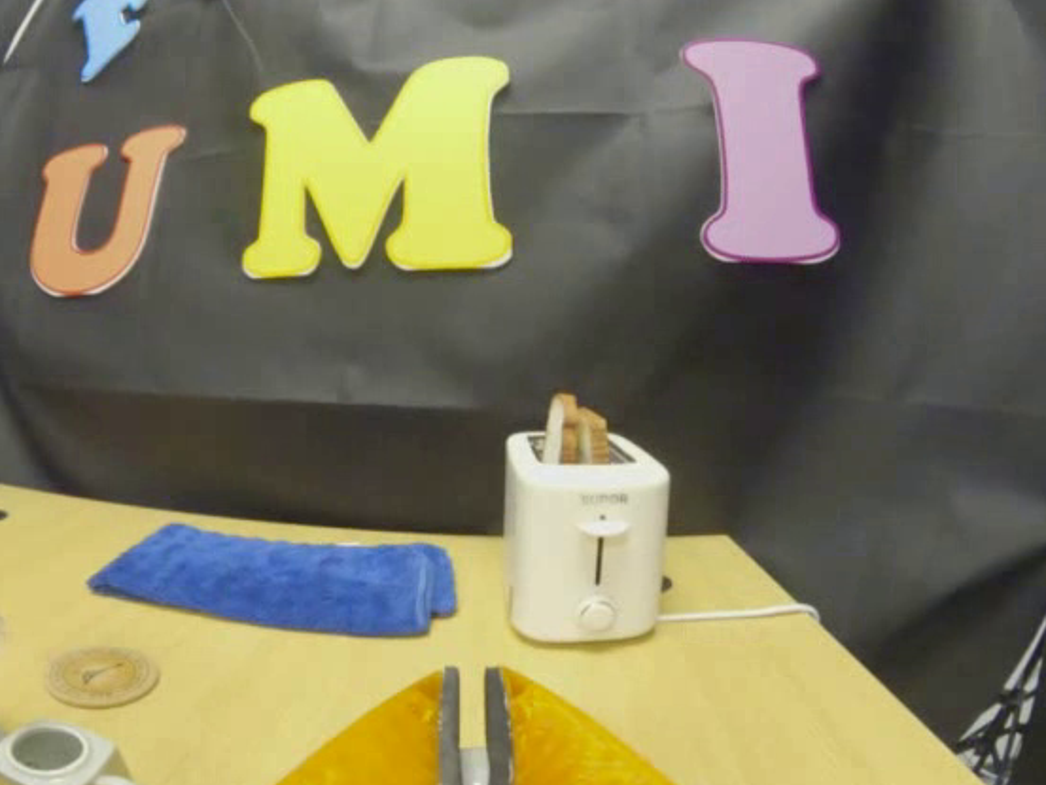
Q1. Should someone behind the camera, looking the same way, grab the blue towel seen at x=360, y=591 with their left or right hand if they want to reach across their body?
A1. right

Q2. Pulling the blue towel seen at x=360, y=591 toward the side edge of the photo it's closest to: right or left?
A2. left

